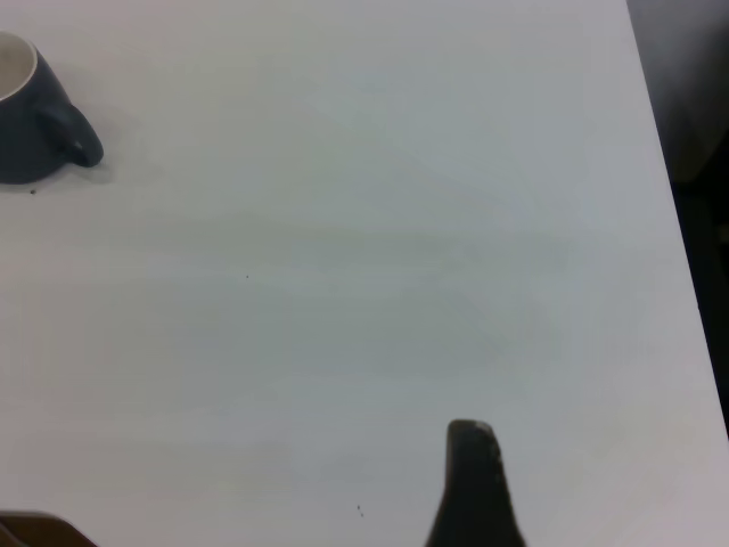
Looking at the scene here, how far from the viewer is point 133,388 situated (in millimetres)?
483

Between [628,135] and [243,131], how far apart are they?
0.334 metres

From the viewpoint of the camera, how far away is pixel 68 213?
549 millimetres

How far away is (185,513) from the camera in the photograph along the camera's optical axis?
44.4 centimetres

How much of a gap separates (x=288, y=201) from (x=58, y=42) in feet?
0.903

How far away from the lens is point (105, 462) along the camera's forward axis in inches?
18.02

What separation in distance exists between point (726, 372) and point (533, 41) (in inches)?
15.00

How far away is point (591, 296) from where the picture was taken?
530mm

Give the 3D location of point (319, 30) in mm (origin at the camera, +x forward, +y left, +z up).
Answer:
(658, 37, 236)

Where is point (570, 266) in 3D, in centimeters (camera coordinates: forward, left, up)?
(54.3, -16.5, 1.0)

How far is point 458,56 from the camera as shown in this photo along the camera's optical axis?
648 millimetres

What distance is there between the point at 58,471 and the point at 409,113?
0.395 meters

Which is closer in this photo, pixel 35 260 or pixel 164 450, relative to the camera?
pixel 164 450

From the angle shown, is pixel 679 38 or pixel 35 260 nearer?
pixel 35 260

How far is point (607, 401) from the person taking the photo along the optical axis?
1.609 feet

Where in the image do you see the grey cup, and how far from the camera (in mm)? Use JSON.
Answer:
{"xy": [35, 113], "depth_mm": 503}

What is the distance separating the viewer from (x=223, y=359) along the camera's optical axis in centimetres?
49.5

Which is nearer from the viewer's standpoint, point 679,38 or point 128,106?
point 128,106
